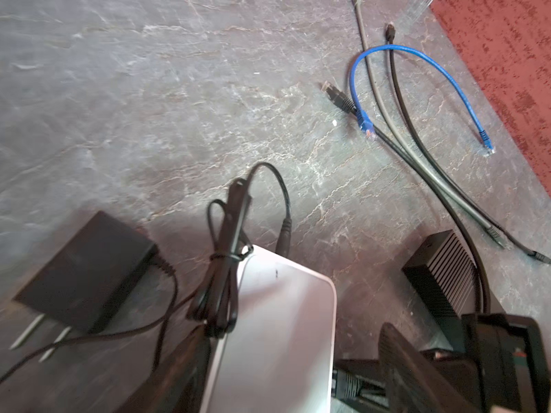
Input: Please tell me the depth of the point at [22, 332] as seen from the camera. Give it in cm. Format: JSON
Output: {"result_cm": 13.0}
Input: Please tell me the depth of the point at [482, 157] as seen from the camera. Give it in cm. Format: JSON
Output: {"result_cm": 36.9}
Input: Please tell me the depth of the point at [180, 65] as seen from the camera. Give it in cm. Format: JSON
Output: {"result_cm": 21.7}
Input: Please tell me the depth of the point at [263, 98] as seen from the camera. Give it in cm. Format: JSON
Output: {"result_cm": 23.9}
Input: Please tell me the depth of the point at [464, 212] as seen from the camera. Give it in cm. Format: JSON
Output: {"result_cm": 29.6}
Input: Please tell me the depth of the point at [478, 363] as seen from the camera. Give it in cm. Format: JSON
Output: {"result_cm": 10.9}
